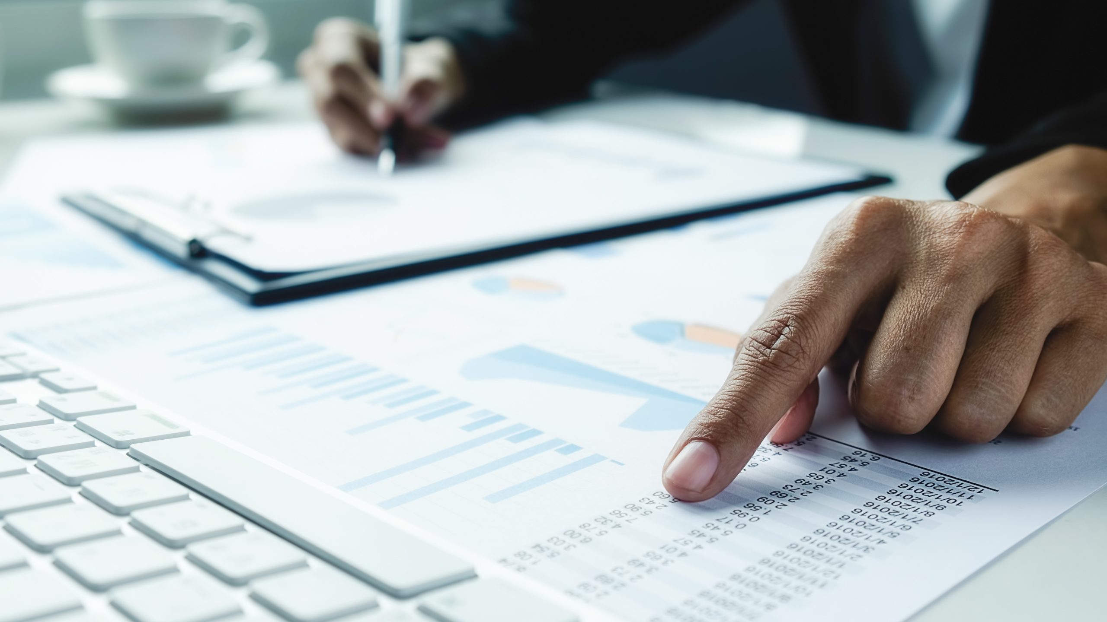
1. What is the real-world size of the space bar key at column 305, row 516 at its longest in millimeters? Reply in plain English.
That's around 99 millimetres.
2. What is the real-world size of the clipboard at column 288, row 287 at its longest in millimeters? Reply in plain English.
That's around 317 millimetres.
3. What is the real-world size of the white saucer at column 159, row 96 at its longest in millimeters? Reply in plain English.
That's around 134 millimetres.
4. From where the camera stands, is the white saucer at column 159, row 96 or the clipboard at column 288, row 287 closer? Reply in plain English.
Going with the clipboard.
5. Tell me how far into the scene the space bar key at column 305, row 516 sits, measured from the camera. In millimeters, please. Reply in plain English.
Close to 405 millimetres.
